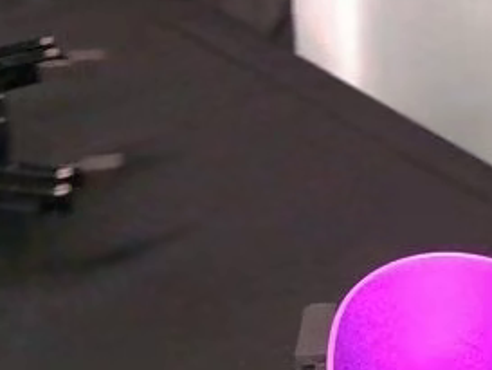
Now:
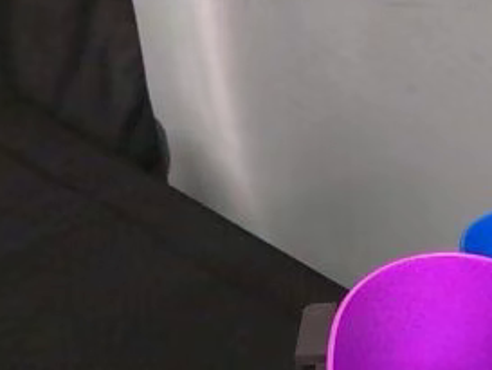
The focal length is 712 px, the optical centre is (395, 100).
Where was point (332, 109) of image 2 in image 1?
[459, 39]
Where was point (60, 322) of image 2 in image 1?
[262, 166]
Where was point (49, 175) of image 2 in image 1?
[232, 59]
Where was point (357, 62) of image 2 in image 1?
out of view
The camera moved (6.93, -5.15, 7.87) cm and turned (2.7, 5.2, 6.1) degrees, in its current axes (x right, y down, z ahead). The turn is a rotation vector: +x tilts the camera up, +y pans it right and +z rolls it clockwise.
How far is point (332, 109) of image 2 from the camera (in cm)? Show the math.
Same point in image 1: (459, 39)
Lens distortion: small
With the camera's turn undone = (459, 39) rotated by (-2.7, -5.2, -6.1) degrees = (389, 70)
Disparity in x = 389 − 332 = 57 px
Pixels from centre = 389 − 395 = -6 px
Depth = (focal length × move right − pixels from centre × move ahead) / disparity = (712 × 6.93 − (-6) × 7.87) / 57 = (4934.16 − (-47.22)) / 57 = 4981.38 / 57 = 87.4 cm
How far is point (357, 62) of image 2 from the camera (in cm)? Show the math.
Same point in image 1: out of view, so can't triangulate
Depth ≈ 79.9 cm
